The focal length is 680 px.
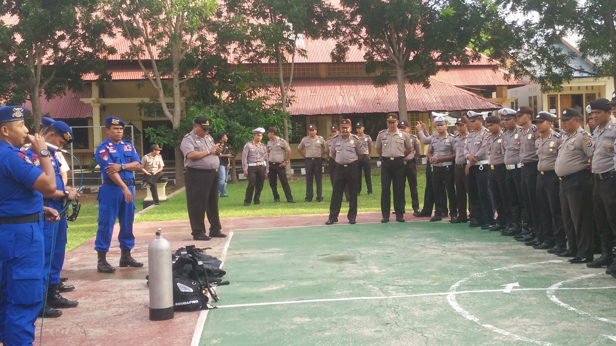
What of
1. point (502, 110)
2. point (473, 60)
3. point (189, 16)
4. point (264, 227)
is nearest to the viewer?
point (264, 227)

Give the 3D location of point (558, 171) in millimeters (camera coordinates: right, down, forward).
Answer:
(3247, -16, 8639)

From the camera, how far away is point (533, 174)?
10047 millimetres

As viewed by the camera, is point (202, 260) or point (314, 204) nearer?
point (202, 260)

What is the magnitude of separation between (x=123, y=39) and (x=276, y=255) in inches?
922

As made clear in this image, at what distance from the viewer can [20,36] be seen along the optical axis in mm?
26896

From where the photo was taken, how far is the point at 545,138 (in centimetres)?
943

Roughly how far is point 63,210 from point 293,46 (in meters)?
21.3

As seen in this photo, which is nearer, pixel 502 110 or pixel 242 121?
pixel 502 110

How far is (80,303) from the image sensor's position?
24.5 feet

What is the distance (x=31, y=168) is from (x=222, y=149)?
24.9ft

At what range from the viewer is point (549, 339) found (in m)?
5.30

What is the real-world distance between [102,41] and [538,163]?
70.4 ft

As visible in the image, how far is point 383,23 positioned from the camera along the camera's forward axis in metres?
26.8

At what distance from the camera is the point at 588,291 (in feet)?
22.5

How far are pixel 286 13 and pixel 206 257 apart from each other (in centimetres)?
1940

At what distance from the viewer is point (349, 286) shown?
757 centimetres

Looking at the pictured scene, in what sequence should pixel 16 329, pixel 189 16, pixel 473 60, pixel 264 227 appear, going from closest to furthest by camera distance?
pixel 16 329
pixel 264 227
pixel 189 16
pixel 473 60

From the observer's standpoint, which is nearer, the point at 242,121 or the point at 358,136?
the point at 358,136

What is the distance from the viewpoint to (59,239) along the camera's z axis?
25.2ft

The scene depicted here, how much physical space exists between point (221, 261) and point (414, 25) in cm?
2027

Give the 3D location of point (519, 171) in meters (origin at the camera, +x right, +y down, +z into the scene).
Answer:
(3.34, -0.02, 10.54)

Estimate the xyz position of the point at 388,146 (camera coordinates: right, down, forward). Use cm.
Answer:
(152, -50, 1287)
